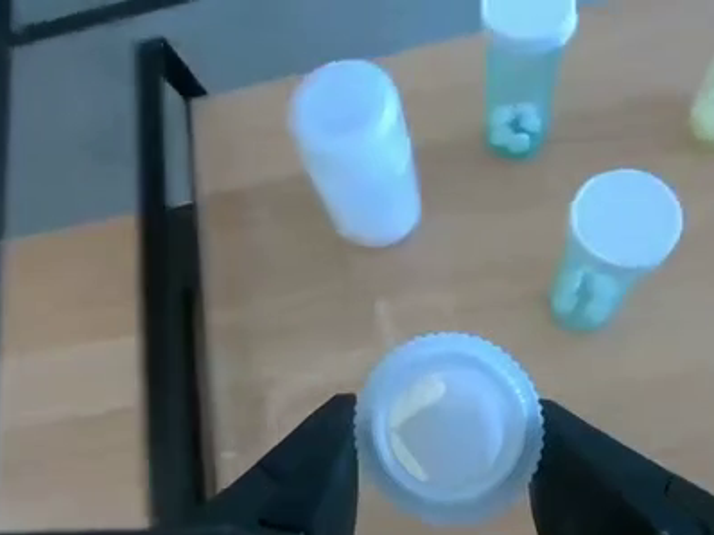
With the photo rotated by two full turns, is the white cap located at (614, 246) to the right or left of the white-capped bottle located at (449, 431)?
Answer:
Right.
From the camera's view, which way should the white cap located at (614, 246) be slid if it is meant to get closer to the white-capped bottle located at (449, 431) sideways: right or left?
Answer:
Left.
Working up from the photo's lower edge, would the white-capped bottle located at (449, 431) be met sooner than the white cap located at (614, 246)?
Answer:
Yes.
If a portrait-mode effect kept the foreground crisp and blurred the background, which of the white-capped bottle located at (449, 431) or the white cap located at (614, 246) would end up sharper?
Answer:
The white-capped bottle.
